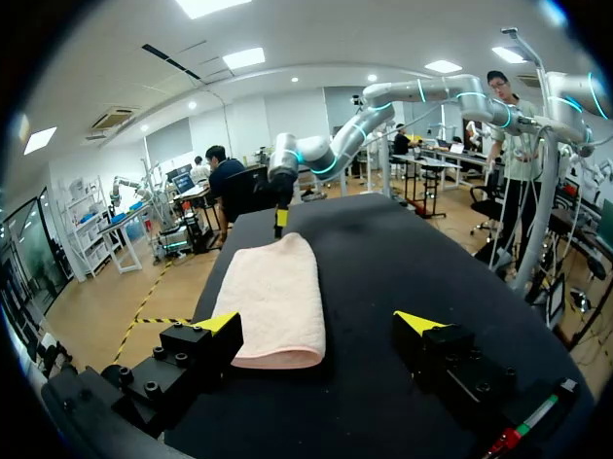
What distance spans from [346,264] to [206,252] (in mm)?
2267

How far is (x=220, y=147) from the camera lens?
1866 mm

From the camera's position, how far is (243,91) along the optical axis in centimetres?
323.1

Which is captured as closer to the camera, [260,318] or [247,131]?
[260,318]

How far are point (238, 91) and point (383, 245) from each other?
13.360ft

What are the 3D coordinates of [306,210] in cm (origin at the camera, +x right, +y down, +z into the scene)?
(0.2, -7.7, 83.5)

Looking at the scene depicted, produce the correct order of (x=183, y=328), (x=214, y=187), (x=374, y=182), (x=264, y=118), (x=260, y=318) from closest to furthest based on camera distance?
1. (x=183, y=328)
2. (x=260, y=318)
3. (x=214, y=187)
4. (x=374, y=182)
5. (x=264, y=118)

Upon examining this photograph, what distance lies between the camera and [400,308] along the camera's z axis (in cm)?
32.4

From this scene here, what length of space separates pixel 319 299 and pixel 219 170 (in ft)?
6.011

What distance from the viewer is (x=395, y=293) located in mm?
361

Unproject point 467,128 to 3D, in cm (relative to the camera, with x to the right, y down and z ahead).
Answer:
(303.9, -197.9, 268.9)

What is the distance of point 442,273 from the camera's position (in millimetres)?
379

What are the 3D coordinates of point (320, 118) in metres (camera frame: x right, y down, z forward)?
(0.282, -2.388, 3.953)

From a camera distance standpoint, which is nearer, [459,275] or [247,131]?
[459,275]

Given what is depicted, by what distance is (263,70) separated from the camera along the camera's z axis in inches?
101.11

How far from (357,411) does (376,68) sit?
4209 millimetres

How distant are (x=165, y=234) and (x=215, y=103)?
9.550ft

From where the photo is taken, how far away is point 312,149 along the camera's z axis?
0.615 meters

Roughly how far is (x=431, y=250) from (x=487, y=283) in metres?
0.181

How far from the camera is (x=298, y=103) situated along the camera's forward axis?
376.8 cm

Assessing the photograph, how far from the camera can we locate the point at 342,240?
0.573 metres

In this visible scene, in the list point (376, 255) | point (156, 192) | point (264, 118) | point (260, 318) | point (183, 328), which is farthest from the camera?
point (264, 118)

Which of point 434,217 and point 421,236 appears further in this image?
point 434,217
